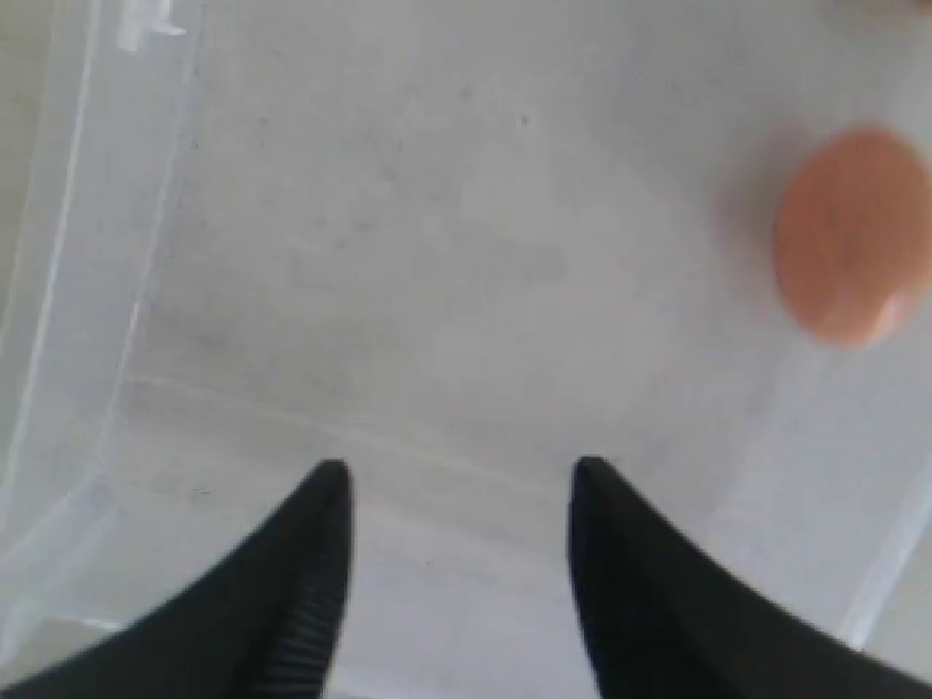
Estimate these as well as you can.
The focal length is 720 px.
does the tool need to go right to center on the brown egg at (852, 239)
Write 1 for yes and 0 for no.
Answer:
1
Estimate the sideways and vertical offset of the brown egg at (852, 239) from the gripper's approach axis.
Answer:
10.6 centimeters to the right; 2.4 centimeters up
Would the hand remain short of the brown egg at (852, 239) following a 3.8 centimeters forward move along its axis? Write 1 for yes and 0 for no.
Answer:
1
